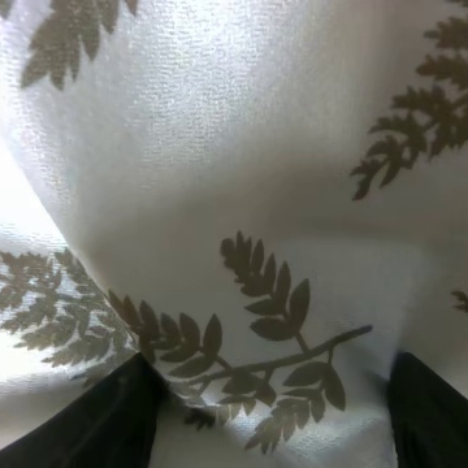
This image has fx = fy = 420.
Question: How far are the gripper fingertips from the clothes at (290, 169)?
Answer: 5.0 cm.

